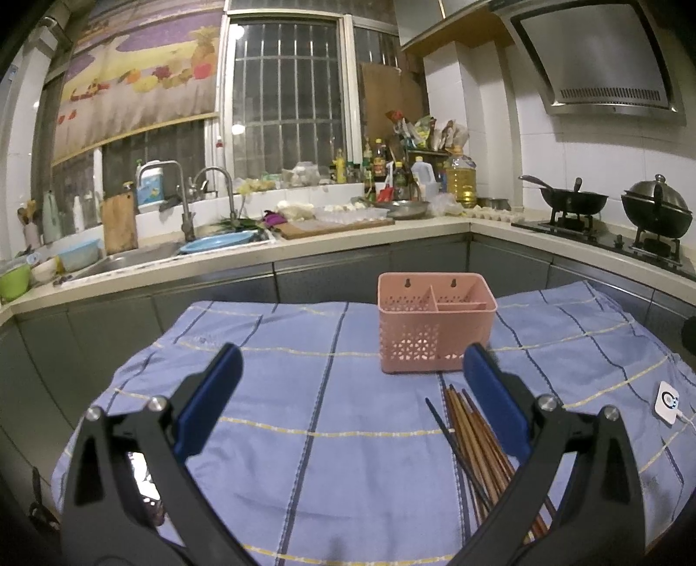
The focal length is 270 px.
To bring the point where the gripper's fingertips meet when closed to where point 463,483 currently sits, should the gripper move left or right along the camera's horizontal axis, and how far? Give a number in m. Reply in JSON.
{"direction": "right", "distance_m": 0.112}

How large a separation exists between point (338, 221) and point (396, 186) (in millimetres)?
480

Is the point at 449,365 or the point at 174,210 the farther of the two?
the point at 174,210

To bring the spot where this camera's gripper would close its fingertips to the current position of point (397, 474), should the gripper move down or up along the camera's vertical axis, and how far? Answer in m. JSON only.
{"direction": "down", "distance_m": 0.167}

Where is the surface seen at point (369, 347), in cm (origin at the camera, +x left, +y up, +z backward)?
(-2.7, -11.7, -43.0)

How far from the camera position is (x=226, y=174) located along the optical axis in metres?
0.964

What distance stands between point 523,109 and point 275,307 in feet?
4.903

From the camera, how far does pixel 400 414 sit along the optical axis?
0.965ft

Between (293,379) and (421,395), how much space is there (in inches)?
7.07

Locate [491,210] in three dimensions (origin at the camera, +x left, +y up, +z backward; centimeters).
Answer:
(-60.7, 28.2, -104.2)

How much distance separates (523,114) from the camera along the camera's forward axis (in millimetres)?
1015

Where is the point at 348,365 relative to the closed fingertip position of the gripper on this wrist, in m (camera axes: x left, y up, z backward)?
(0.006, -0.100, -0.258)

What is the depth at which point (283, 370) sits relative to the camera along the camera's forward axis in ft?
1.233

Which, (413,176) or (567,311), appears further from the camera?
(413,176)

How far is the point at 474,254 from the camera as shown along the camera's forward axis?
985 millimetres

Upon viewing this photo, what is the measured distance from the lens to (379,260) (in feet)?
2.803

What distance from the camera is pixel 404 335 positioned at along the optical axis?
13.44 inches

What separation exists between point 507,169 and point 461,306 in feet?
3.865

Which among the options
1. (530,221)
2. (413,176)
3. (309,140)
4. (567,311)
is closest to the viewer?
(567,311)

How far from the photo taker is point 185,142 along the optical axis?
1.003 m

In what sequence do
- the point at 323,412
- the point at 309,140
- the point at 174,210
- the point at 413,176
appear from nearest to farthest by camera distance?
1. the point at 323,412
2. the point at 174,210
3. the point at 413,176
4. the point at 309,140

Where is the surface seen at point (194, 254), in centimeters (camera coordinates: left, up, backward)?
(45.9, 6.2, -68.2)

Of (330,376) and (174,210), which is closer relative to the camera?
(330,376)

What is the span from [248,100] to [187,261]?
1.086 meters

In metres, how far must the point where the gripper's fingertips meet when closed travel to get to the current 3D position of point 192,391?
0.079

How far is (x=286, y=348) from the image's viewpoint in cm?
42.6

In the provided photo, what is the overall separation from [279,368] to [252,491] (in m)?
0.206
